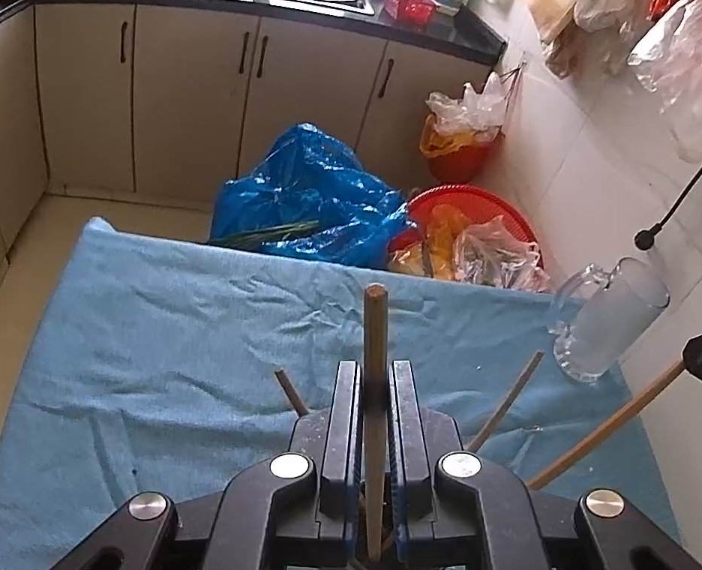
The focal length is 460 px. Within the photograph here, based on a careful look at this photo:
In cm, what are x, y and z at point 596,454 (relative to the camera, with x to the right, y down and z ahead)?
(27.7, 20.0, 45.0)

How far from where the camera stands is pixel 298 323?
1.581 ft

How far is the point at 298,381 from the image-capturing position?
0.436 metres

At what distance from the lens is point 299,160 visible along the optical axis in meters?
0.859

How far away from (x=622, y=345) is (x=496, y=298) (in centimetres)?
17.9

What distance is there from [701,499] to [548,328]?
15.08 inches

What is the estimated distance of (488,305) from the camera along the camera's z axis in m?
0.573

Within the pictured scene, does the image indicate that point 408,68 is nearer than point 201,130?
Yes

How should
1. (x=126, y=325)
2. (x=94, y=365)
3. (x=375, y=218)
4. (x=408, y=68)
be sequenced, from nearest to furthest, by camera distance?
1. (x=94, y=365)
2. (x=126, y=325)
3. (x=375, y=218)
4. (x=408, y=68)

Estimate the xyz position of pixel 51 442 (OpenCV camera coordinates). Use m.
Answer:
(-0.258, 0.138, 0.319)

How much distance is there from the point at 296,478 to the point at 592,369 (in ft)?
1.774

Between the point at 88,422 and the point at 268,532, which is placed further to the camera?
the point at 88,422

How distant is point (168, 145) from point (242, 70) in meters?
0.362

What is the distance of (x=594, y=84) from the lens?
79.6cm

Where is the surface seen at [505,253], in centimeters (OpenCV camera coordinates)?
(31.7, -6.2, 90.7)

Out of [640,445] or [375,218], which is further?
[375,218]

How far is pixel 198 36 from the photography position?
1109 mm

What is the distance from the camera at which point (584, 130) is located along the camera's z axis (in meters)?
0.831

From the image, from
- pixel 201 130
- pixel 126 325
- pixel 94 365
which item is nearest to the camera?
pixel 94 365

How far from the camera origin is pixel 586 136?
82.5cm

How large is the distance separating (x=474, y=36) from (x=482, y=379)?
1.223 meters

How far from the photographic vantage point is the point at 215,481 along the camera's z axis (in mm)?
348

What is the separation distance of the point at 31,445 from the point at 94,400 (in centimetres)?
7.6
